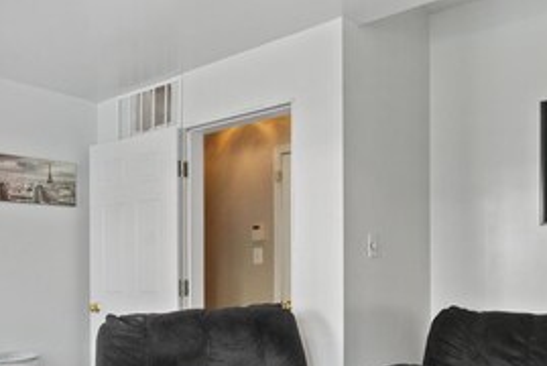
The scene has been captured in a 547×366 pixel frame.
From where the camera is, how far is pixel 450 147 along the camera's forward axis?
13.5ft

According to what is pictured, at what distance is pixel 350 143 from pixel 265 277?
2271 mm

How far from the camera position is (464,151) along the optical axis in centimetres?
406

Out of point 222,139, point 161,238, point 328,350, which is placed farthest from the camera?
point 222,139

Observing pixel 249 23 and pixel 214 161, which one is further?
pixel 214 161

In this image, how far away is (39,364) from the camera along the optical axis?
4171 mm

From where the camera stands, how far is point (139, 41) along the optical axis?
376 centimetres

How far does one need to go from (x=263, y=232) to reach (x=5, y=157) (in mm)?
2253

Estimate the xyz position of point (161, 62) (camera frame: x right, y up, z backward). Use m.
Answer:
(-0.73, 0.76, -4.12)

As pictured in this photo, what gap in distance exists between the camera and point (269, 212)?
547cm

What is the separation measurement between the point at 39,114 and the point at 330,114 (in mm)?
2182

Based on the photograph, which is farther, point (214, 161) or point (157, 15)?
point (214, 161)

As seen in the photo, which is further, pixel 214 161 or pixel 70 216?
pixel 214 161

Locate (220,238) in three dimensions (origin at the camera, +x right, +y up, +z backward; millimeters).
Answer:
(-498, -518, -5787)

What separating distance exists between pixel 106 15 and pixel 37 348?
233 cm

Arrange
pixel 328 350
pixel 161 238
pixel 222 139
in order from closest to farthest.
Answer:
pixel 328 350, pixel 161 238, pixel 222 139

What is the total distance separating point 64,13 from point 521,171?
2.63 m

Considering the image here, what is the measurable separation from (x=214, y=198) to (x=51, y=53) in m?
2.33

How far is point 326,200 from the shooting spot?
3.52 m

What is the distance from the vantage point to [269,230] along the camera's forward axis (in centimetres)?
547

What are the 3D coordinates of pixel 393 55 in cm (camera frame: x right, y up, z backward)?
(66, 71, -396)

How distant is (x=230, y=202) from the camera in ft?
18.8

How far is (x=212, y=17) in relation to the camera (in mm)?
3501
